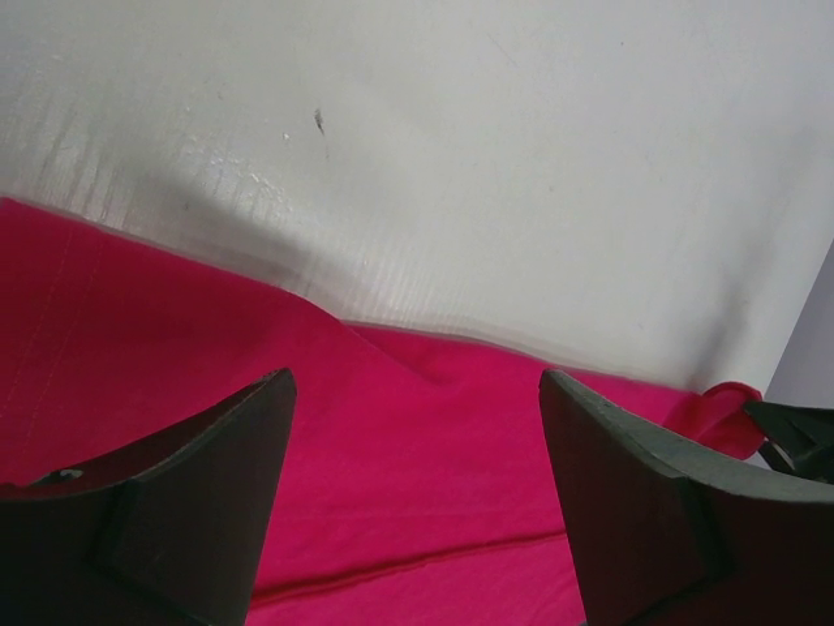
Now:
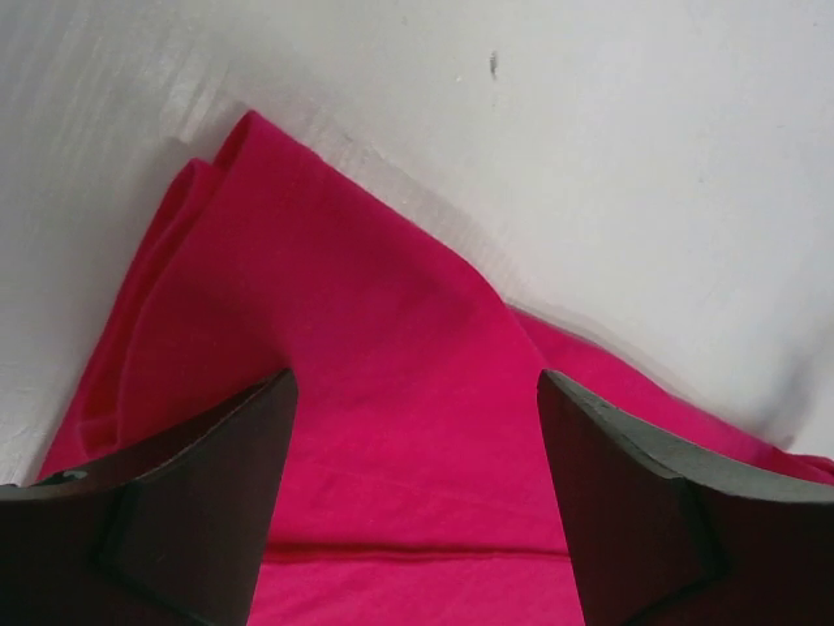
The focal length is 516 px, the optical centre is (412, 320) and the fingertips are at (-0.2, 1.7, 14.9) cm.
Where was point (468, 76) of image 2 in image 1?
[295, 134]
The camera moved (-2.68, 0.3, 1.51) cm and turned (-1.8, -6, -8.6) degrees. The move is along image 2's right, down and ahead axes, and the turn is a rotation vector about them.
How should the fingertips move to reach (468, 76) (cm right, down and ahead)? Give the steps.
In image 1: (295, 134)
Lens distortion: small
Corrected for the turn = (295, 134) rotated by (1.8, 6, 8.6) degrees = (379, 107)
Shift in x = 379 − 468 = -89 px
Pixels from centre = 379 − 412 = -33 px
Depth = (focal length × move right − pixels from centre × move ahead) / shift = (516 × (-2.68) − (-33) × 1.51) / (-89) = (-1382.88 − (-49.83)) / (-89) = -1333.05 / (-89) = 15.0 cm
Right of the camera = (x − centre x) × depth / focal length = (468 − 412) × 15.0 / 516 = 1.6 cm
Down from the camera = (y − centre y) × depth / focal length = (76 − 320) × 15.0 / 516 = -7.1 cm
From the fingertips = (right, down, depth) − fingertips = (1.6, -7.1, 15.0) − (-0.2, 1.7, 14.9) = (1.8, -8.8, 0.1) cm
Would the fingertips close on that exact spot? no
